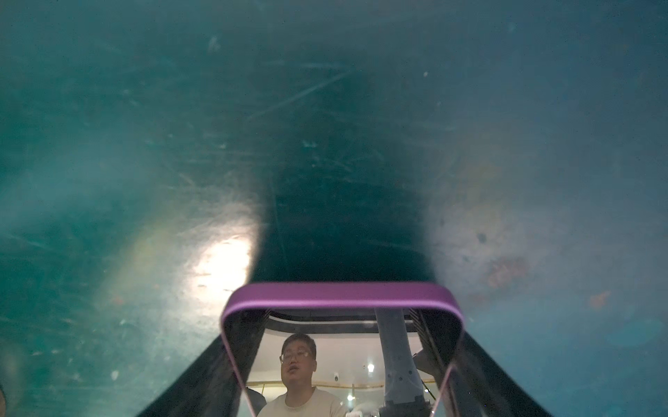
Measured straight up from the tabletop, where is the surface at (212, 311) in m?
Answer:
Its height is 0.000m.
